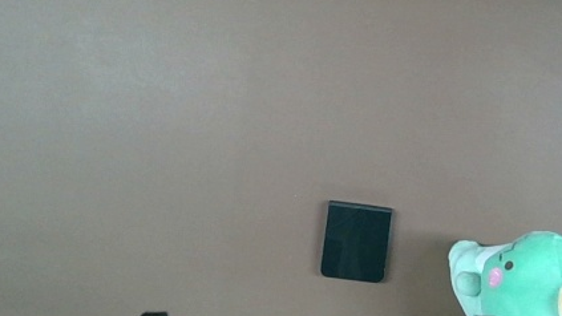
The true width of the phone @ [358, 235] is 7.3cm.
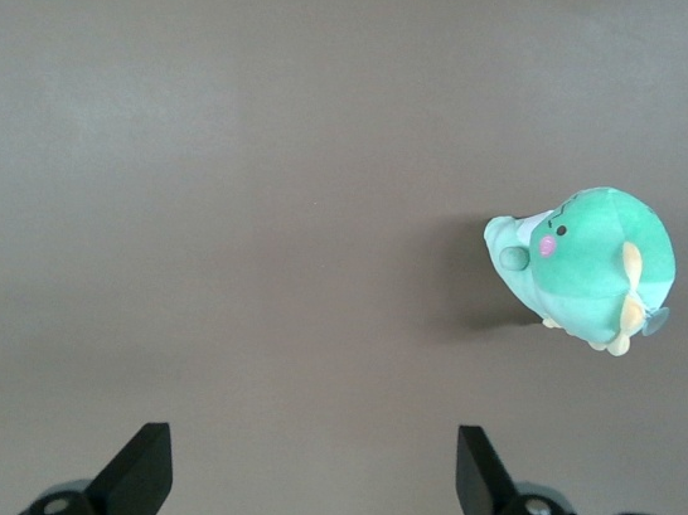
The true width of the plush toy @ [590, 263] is 14.2cm.
